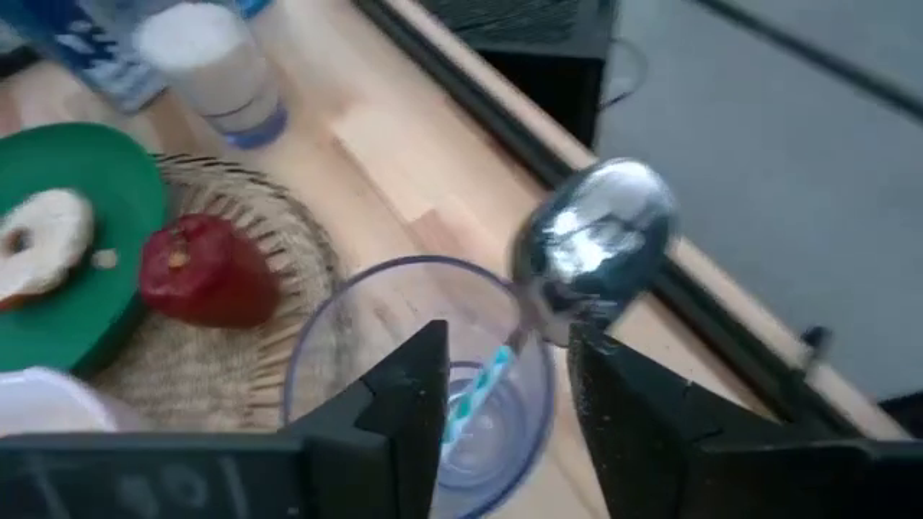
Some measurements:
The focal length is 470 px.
- so is the green plate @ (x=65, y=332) left of the tool tip or what
Return JSON.
- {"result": true}
- Does the bagel lie on the left-hand or right-hand side of the gripper? Return JSON.
- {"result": "left"}
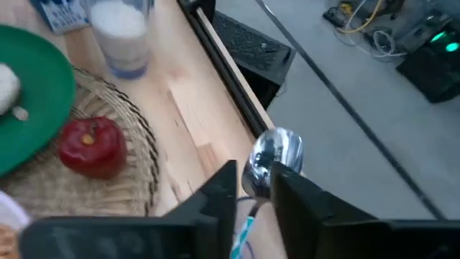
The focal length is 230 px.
- so is the green plate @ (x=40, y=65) left of the tool tip or what
Return JSON.
- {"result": true}
